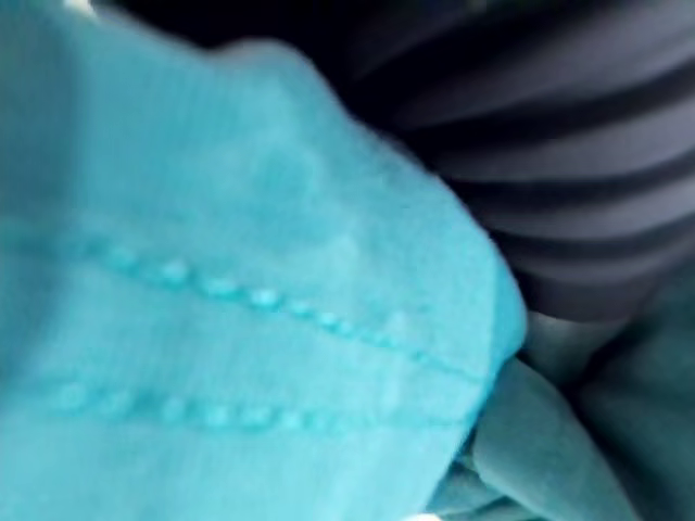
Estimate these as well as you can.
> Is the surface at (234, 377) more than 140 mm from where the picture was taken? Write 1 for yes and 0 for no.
0
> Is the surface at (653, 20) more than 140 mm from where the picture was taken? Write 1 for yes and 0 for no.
0
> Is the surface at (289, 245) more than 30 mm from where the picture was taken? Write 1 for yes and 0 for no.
1
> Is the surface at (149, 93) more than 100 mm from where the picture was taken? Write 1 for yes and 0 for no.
0
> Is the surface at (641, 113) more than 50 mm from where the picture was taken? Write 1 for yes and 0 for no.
1
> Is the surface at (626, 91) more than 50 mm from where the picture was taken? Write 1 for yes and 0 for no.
1
